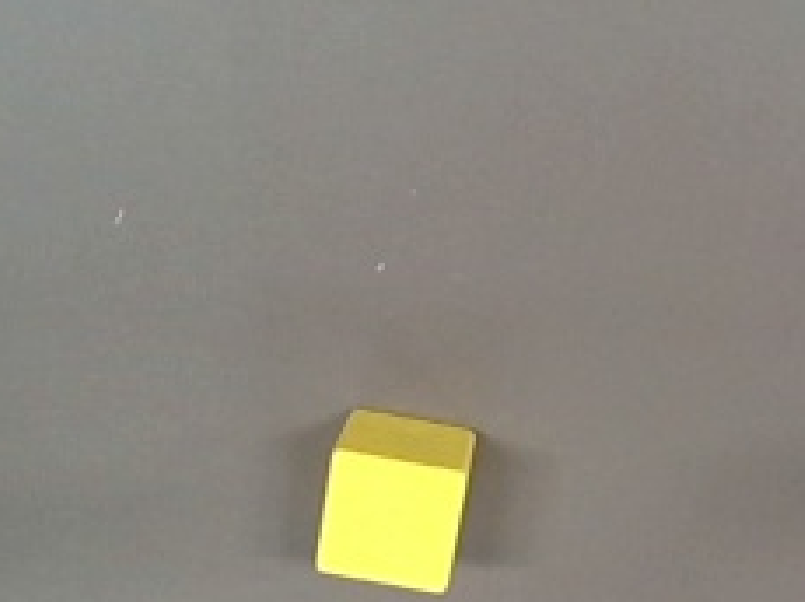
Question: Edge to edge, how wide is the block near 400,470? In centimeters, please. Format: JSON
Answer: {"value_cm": 4.8}

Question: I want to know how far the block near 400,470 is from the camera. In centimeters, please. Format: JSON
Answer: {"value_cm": 48.1}

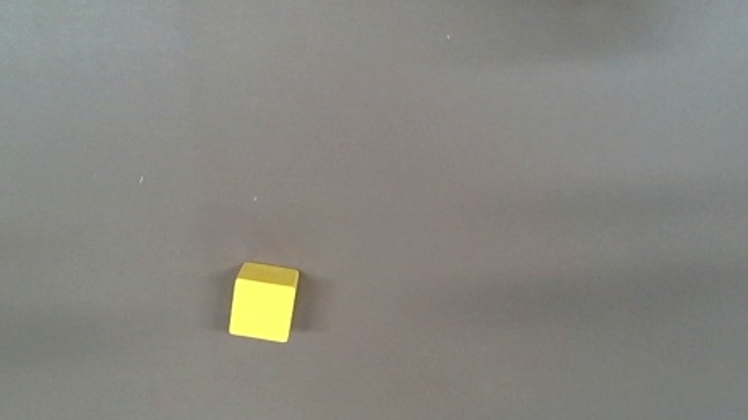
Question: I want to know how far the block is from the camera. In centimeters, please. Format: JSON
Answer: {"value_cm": 50.2}

